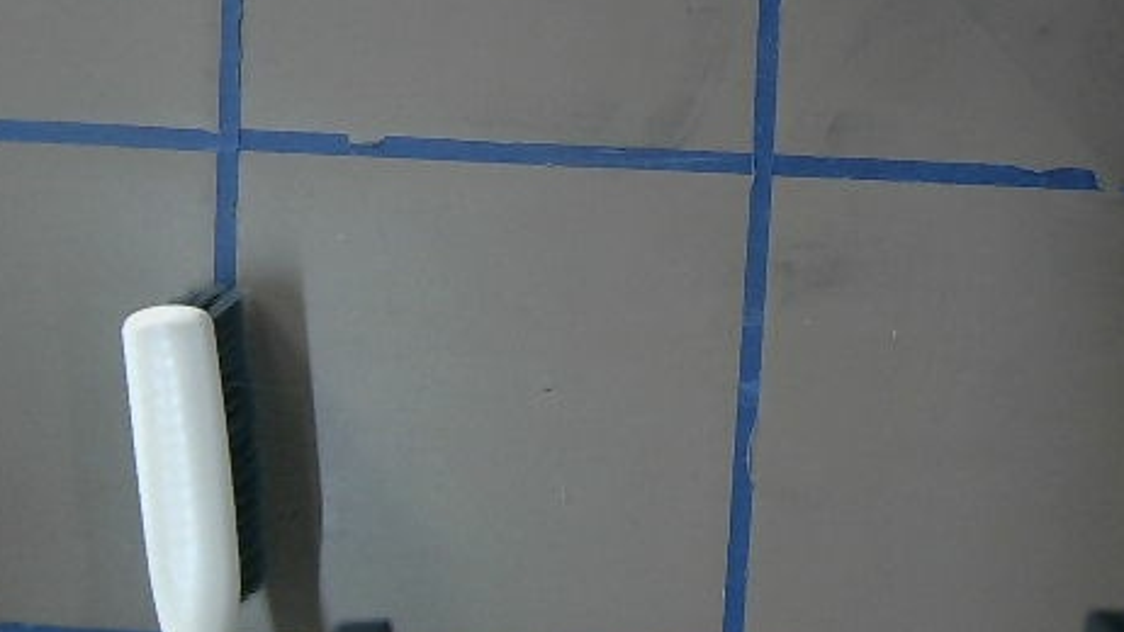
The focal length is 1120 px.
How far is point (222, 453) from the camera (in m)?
0.47
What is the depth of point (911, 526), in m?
0.53
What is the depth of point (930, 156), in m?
0.51
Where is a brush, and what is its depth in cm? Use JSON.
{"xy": [198, 475], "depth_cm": 46.9}
